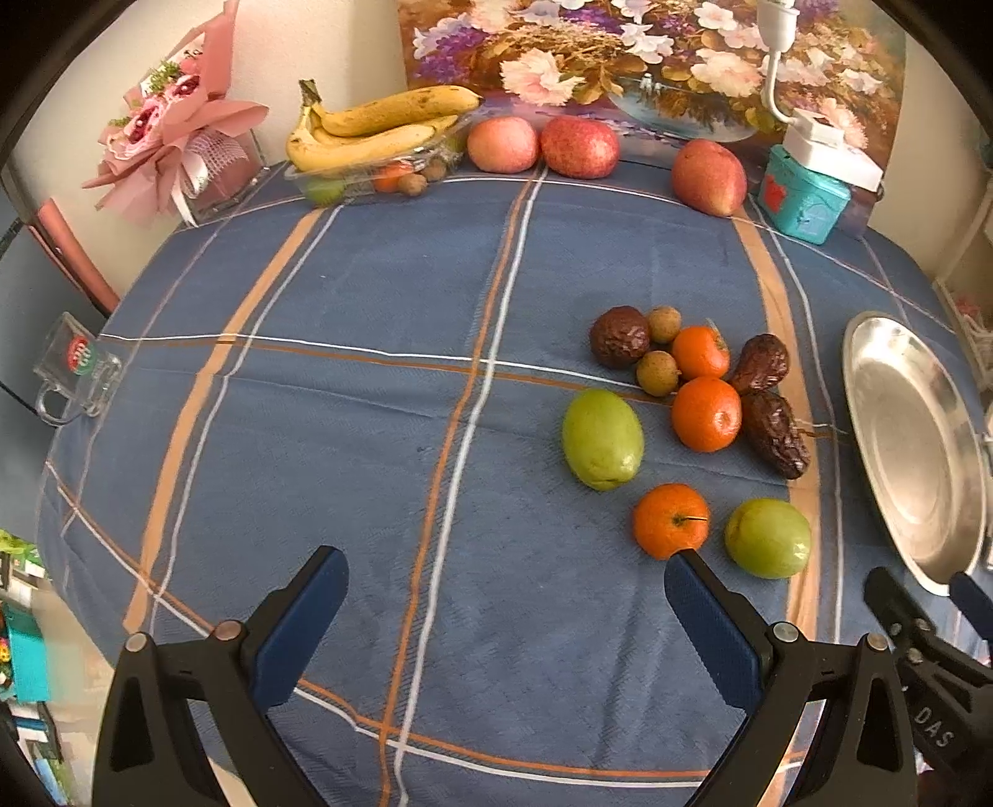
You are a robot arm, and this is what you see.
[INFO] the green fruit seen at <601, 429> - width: 0.038 meters.
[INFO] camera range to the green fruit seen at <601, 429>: 0.164 meters.
